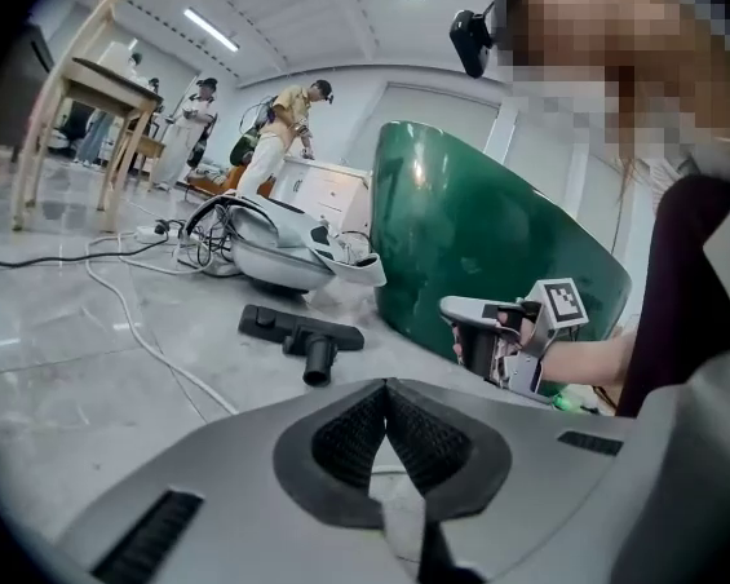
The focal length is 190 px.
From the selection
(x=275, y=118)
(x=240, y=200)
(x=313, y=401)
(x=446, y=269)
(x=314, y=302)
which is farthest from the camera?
(x=275, y=118)

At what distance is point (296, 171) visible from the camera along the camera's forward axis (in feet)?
5.65

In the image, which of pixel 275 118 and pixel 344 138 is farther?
pixel 344 138

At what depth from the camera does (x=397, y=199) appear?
53.3 cm

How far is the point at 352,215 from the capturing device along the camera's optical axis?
5.467 feet

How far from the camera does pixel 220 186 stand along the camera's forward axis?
1892 mm

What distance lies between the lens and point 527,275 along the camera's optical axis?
0.43 meters

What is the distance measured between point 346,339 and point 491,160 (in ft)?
1.90

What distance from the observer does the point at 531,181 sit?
146.3cm

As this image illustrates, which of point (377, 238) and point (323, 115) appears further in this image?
point (323, 115)

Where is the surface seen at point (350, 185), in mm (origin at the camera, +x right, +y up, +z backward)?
(-134, 911, -1540)

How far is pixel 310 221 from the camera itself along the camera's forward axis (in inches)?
26.28

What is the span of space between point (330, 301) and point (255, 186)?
5.236 ft

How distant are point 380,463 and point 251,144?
2375 mm

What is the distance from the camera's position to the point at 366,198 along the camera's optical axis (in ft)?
5.67

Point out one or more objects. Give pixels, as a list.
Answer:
- wooden chair (80, 94)

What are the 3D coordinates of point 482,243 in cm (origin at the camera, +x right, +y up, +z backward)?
(30.7, 12.6, -44.8)

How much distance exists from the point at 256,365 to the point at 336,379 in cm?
12.9
